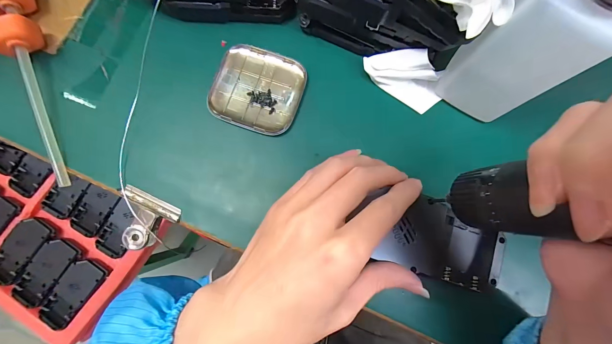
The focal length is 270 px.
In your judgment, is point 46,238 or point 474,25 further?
point 46,238

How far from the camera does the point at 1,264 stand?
0.451 m

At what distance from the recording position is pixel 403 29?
19.1cm

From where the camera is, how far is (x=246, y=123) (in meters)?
0.218

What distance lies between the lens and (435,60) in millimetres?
226

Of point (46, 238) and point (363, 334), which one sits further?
point (46, 238)

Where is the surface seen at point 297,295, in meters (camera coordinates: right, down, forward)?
(-0.005, 0.067, 0.144)

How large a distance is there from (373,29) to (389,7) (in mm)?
28

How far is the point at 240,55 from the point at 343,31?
8.9cm

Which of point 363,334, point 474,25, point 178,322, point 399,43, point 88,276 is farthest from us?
point 88,276

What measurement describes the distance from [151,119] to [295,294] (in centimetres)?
19.1

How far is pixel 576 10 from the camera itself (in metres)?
0.126

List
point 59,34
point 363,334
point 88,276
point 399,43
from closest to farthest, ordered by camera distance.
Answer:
1. point 399,43
2. point 59,34
3. point 363,334
4. point 88,276

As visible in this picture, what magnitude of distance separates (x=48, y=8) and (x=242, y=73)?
18.3 cm

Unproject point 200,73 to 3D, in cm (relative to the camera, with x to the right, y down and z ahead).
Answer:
(-9.9, -9.2, 24.9)

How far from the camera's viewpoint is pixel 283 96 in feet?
0.744

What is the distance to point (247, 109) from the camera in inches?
8.82

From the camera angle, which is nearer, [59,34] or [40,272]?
[59,34]

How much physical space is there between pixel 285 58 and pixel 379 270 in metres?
0.183

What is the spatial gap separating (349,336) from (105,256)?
0.412m

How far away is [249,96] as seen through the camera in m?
0.227

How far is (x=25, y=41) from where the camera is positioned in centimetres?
21.3

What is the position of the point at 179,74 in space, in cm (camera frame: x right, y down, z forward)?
(-11.1, -8.6, 23.5)
